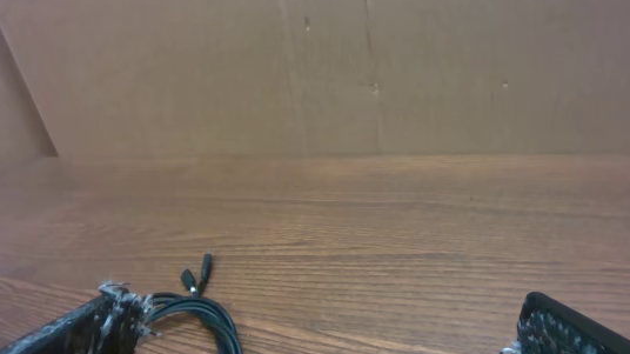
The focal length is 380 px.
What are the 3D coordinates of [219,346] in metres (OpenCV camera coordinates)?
(-0.079, 0.140, 0.321)

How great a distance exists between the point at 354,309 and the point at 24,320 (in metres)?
0.35

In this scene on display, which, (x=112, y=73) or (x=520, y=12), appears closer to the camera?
(x=520, y=12)

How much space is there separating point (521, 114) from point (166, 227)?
0.54 meters

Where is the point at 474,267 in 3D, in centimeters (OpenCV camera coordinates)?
(15.7, 8.9, 36.8)

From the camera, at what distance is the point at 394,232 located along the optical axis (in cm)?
44.4

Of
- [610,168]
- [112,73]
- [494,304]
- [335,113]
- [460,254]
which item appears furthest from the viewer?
[112,73]

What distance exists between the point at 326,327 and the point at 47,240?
472mm

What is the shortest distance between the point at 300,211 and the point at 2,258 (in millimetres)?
422

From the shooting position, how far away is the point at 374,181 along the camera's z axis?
569 millimetres

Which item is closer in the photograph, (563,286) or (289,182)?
(563,286)

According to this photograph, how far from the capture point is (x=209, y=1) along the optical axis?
64.8 centimetres

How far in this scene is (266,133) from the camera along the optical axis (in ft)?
2.38

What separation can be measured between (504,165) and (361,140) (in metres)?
0.23

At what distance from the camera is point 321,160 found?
2.208 feet

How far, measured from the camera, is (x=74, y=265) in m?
0.50

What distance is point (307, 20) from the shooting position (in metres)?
0.60

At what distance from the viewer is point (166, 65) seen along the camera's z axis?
740mm

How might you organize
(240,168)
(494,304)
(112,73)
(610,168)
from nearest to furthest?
1. (494,304)
2. (610,168)
3. (240,168)
4. (112,73)

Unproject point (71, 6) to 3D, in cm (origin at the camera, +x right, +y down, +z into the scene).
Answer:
(-47.6, -33.4, 75.9)

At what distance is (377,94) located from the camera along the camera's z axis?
0.61 m

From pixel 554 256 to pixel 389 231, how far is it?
0.17m

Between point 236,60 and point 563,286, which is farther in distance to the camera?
point 236,60
